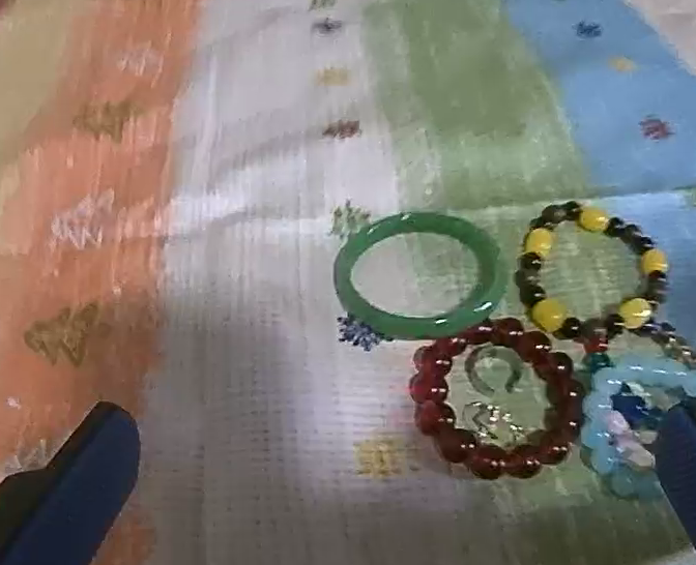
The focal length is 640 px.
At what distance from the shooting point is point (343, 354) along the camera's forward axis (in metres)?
0.261

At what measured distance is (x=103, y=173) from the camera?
0.320 meters

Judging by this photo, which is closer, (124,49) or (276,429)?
(276,429)

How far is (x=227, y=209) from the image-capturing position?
0.306m

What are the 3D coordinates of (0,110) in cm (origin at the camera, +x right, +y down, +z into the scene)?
(-22.5, -10.5, 35.4)

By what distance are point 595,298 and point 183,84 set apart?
10.42 inches

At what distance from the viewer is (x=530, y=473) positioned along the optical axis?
232 millimetres

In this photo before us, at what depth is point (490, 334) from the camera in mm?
268

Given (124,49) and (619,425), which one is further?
(124,49)

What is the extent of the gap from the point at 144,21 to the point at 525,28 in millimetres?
275

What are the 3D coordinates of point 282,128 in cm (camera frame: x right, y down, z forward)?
(-3.7, -8.4, 34.2)

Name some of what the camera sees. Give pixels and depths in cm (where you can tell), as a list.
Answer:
- dark red beaded bracelet (495, 404)
- light blue beaded bracelet (636, 420)
- yellow-and-dark beaded bracelet (593, 271)
- green bangle (421, 276)
- striped cloth (75, 191): 31.1 cm

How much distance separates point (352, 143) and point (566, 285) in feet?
0.442

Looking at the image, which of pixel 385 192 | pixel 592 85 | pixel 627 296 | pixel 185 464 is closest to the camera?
pixel 185 464

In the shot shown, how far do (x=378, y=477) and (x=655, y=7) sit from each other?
45.0 centimetres

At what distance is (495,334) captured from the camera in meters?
0.268

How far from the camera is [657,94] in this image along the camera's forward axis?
0.372m

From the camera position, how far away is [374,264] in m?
0.289
